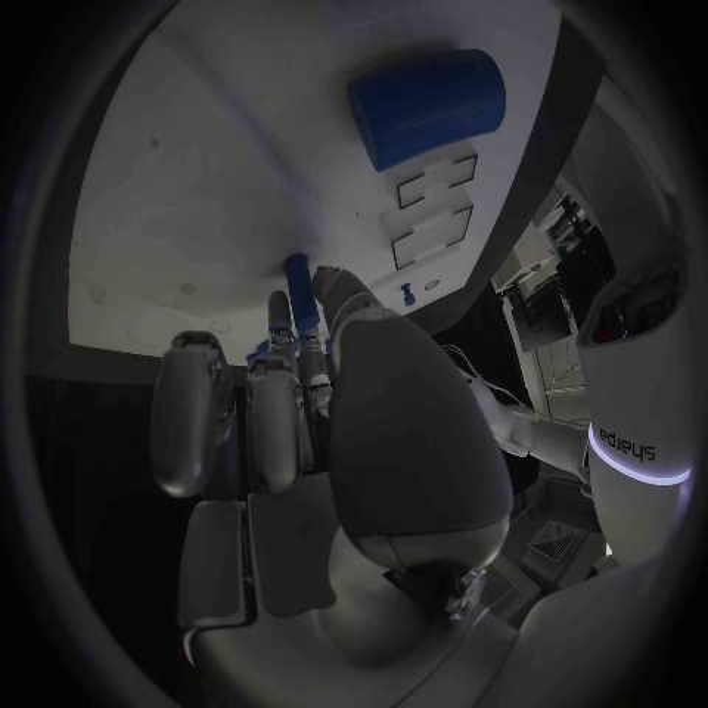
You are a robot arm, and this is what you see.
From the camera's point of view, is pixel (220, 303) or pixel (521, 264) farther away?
pixel (521, 264)
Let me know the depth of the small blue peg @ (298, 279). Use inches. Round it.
5 in
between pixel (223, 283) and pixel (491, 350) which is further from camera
pixel (491, 350)
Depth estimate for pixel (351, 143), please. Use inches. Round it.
3 in
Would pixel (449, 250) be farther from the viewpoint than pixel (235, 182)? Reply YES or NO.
YES
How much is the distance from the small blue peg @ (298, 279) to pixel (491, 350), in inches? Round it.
62 in
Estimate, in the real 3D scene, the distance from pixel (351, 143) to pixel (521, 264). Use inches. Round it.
64 in
